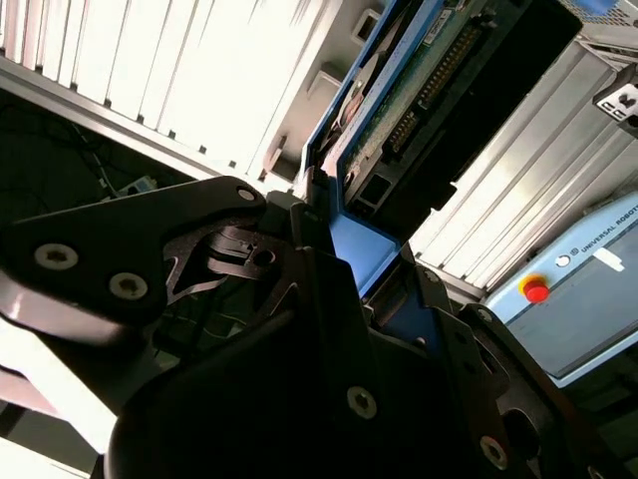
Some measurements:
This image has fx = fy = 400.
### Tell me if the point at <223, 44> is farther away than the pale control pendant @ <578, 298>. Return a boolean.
False

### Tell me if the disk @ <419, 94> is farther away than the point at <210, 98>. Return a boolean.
False

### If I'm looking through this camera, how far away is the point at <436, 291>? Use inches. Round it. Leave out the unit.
5

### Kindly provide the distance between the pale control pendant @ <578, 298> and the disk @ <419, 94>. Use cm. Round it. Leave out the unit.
55

